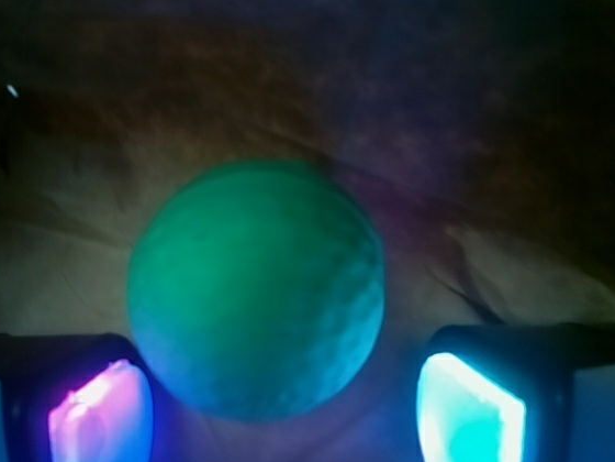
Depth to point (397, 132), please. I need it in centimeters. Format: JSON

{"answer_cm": 6.6}

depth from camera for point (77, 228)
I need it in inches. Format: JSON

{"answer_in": 2.8}

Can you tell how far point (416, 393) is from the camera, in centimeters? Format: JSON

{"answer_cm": 7.1}

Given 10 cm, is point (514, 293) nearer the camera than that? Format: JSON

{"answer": true}

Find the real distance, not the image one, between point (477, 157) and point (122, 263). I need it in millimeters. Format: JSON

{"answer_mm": 71}

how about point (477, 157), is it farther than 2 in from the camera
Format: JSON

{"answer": true}

